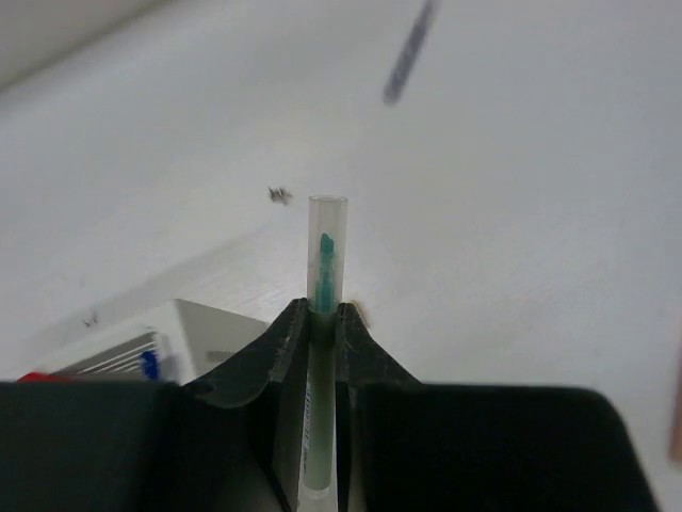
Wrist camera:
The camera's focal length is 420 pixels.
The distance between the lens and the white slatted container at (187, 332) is 8.3 inches.
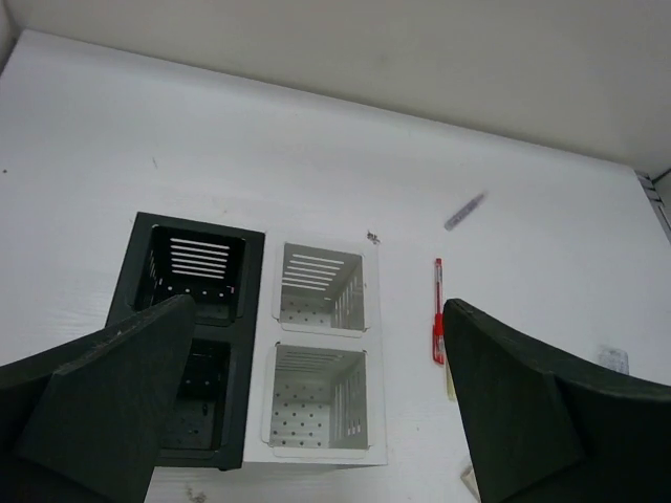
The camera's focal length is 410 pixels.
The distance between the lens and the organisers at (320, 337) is 13.1 inches.
